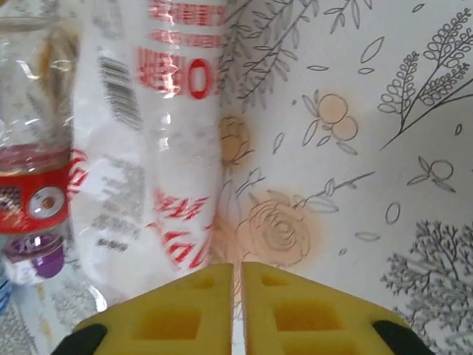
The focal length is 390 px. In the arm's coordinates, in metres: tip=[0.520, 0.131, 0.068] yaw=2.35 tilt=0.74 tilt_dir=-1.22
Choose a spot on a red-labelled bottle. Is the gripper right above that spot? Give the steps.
Red-labelled bottle: pixel (18, 190)
Spot straight below the gripper: (329, 219)
Error right in the image: about -0.142 m
Error up in the image: about -0.004 m
Image right, in the arm's axes = (cos(yaw), sin(yaw)) = (cos(2.35), sin(2.35)) = (-0.703, 0.711)
Image up, in the arm's axes = (-sin(yaw), cos(yaw)) = (-0.711, -0.703)
Move = error right * image right + error up * image up = -0.142 * (-0.703, 0.711) + (-0.004) * (-0.711, -0.703) = (0.103, -0.098) m
Target = tip + move = (0.520, 0.131) + (0.103, -0.098) = (0.623, 0.033) m
Distance to move = sqrt(0.103^2 + (-0.098)^2) = 0.142 m
Lined up (within 0.02 m)? 0.142 >= 0.02, so no
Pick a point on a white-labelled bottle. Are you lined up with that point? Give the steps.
White-labelled bottle: pixel (166, 127)
Spot straight below the gripper: (329, 219)
Error right in the image: about -0.041 m
Error up in the image: about 0.033 m
Image right, in the arm's axes = (cos(yaw), sin(yaw)) = (cos(2.35), sin(2.35)) = (-0.703, 0.711)
Image up, in the arm's axes = (-sin(yaw), cos(yaw)) = (-0.711, -0.703)
Move = error right * image right + error up * image up = -0.041 * (-0.703, 0.711) + 0.033 * (-0.711, -0.703) = (0.005, -0.052) m
Target = tip + move = (0.520, 0.131) + (0.005, -0.052) = (0.525, 0.079) m
Distance to move = sqrt(0.005^2 + (-0.052)^2) = 0.052 m
Lined up (within 0.02 m)? 0.052 >= 0.02, so no
